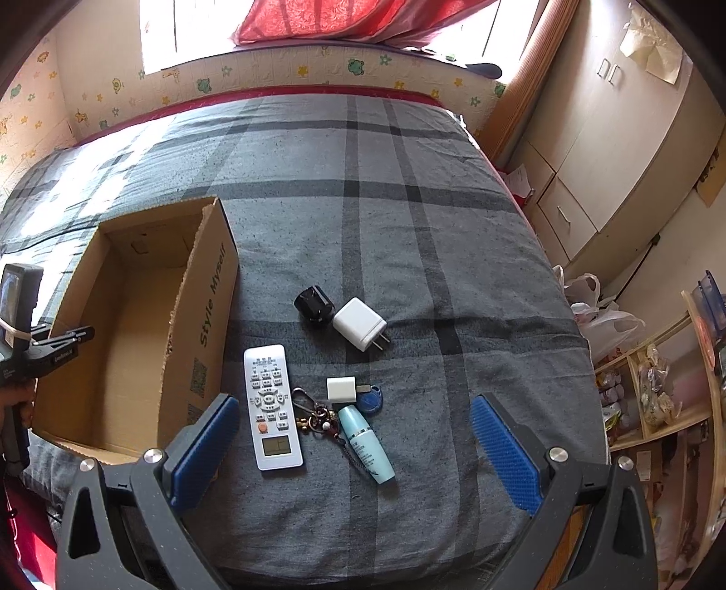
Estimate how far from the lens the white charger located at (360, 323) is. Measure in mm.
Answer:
roughly 316 mm
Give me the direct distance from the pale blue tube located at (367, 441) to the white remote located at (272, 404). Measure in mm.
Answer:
roughly 103 mm
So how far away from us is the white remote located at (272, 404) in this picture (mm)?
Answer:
roughly 266 mm
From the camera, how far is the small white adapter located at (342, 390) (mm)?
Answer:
roughly 276 mm
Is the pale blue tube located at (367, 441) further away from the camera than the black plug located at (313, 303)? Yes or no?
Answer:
no
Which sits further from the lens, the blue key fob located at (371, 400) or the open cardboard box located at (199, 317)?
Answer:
the blue key fob
